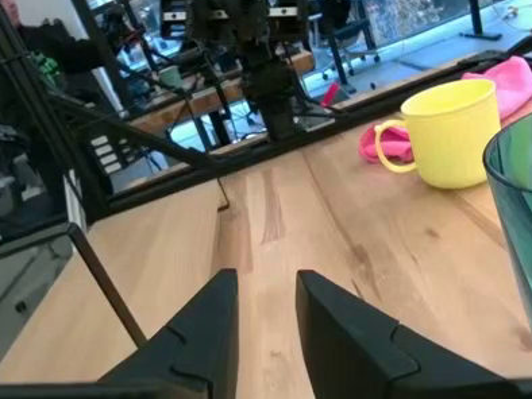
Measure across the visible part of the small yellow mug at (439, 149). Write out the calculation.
Physical span ≈ 10.9 cm
Edges: (431, 88), (445, 188)
Span in pixels = √((445 − 431)² + (188 − 88)²) = 101 px
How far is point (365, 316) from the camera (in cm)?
8.0
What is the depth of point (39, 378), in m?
0.397
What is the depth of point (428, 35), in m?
4.280
